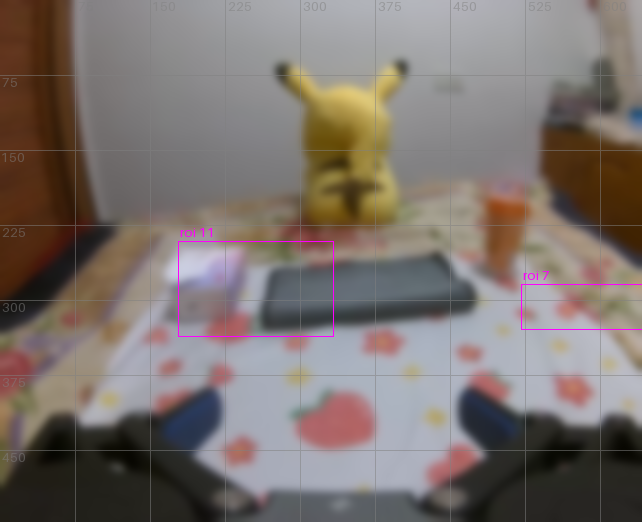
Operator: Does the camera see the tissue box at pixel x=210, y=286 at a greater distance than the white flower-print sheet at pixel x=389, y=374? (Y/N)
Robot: Y
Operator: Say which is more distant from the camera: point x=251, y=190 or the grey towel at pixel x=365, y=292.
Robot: point x=251, y=190
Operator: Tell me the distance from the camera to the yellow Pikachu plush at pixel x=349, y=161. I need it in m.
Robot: approximately 0.859 m
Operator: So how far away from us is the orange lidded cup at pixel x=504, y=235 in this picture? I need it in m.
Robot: approximately 0.561 m
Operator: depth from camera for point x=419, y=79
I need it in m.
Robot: approximately 1.716 m
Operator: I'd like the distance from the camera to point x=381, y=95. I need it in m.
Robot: approximately 0.922 m
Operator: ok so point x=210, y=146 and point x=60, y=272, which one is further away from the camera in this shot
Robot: point x=210, y=146
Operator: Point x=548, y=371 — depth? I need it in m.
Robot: approximately 0.363 m
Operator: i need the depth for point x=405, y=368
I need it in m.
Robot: approximately 0.401 m
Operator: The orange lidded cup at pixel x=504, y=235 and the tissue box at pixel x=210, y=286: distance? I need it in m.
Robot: approximately 0.474 m
